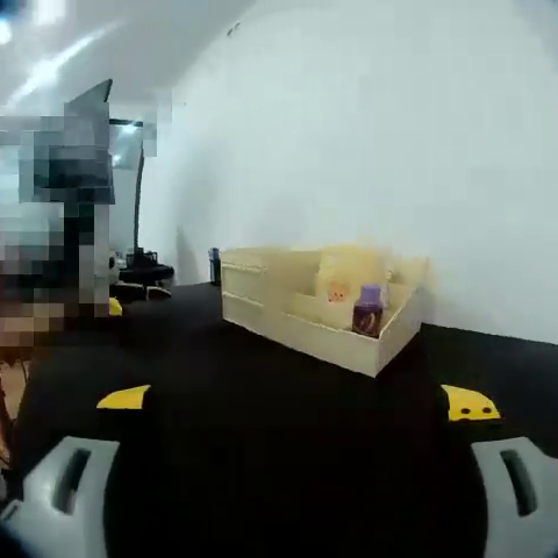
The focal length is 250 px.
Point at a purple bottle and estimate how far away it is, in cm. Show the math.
Position in the image: (369, 307)
Edge pixels: (353, 308), (381, 312)
Span in the image = √((381 - 353)² + (312 - 308)²) = 28 px
Real span ≈ 3.7 cm
Depth = focal length × real span / span in the image = 250 × 3.7 / 28 = 33.0 cm
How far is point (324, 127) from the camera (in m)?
0.594
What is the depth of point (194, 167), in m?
1.123
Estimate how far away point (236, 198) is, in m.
0.888
